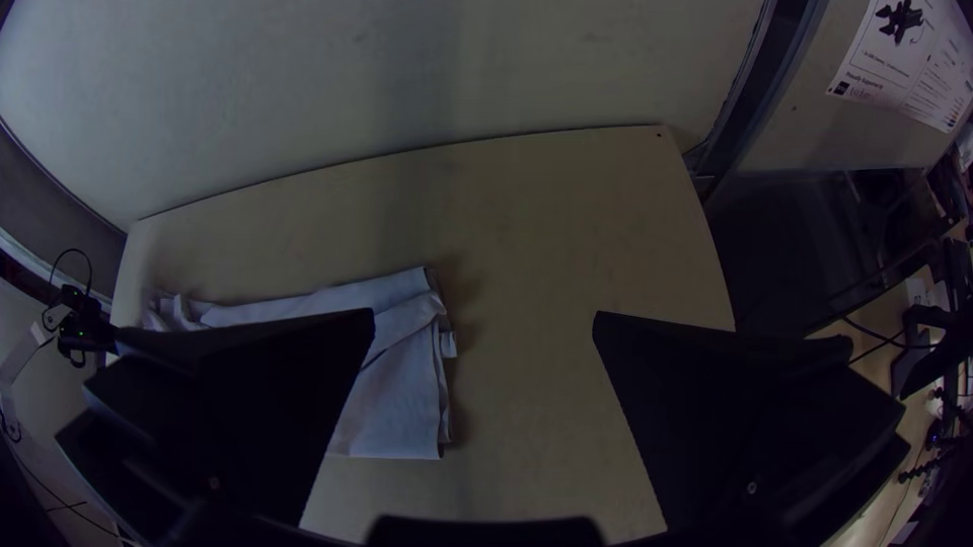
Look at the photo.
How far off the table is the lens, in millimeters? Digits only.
361

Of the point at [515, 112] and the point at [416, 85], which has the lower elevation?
point at [515, 112]

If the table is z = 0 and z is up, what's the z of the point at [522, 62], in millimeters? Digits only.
109

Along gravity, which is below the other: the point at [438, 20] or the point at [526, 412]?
point at [526, 412]

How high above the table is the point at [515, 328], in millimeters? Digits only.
0

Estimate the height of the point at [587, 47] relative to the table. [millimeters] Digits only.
125

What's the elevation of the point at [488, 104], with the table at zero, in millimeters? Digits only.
49

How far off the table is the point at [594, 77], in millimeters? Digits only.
79

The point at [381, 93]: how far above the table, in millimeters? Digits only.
95

